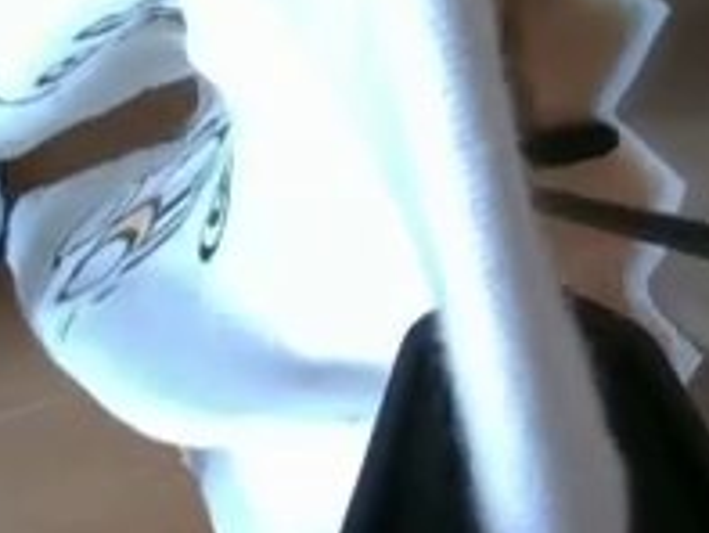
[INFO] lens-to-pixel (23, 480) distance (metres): 1.22
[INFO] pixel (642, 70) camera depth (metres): 1.20
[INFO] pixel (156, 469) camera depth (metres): 1.26
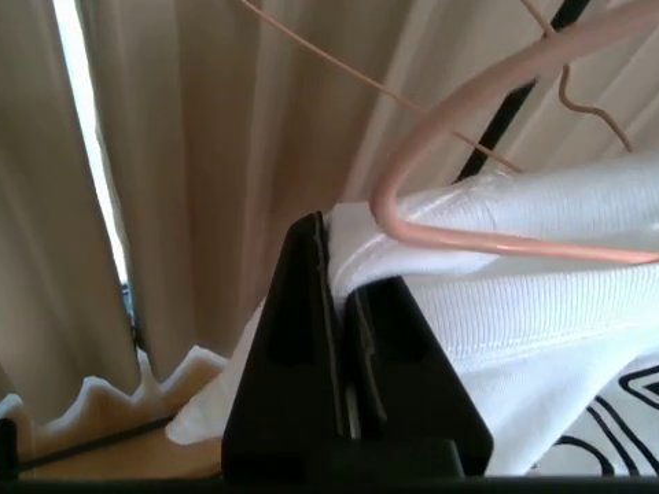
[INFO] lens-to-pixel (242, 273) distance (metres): 0.90
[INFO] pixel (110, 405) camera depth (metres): 1.08
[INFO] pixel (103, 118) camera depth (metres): 0.54
